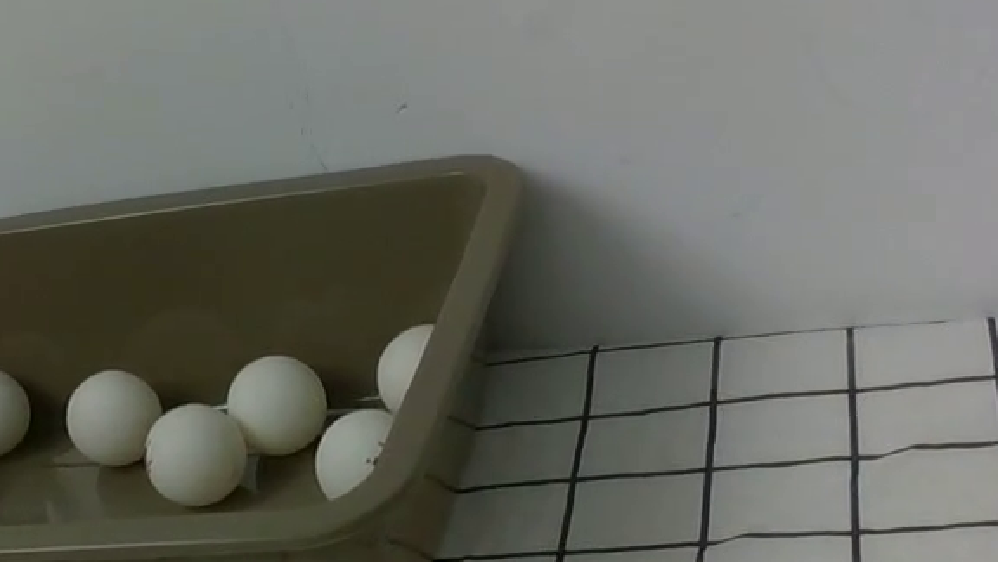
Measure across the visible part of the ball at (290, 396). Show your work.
Real span ≈ 3.6 cm
Edge pixels: (241, 427), (319, 378)
Span in the image = √((319 - 241)² + (427 - 378)²) = 92 px
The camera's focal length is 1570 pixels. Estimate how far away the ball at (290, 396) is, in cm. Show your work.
Depth = focal length · real span / span in the image = 1570 · 3.6 / 92 = 61.4 cm
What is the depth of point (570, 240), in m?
0.613
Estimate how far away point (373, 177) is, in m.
0.602
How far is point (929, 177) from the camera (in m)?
0.554
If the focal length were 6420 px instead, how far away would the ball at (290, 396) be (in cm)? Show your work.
Depth = focal length · real span / span in the image = 6420 · 3.6 / 92 = 251.2 cm
